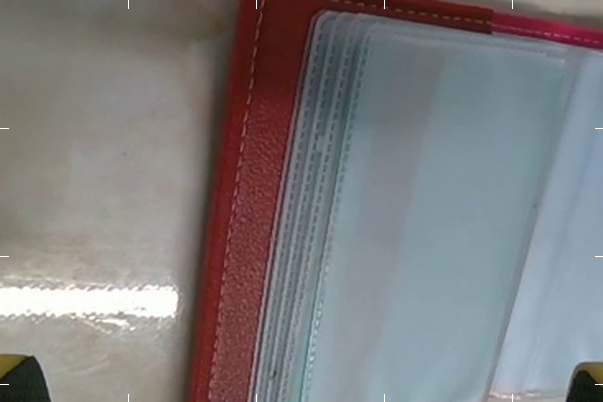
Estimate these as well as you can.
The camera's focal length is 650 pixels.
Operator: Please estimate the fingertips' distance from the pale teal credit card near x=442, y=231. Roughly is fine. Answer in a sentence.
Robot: I estimate 6cm.
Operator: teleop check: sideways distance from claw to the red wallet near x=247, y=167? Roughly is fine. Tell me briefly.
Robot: Just about 1cm left.
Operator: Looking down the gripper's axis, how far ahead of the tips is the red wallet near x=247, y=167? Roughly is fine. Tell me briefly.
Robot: Approximately 4cm.
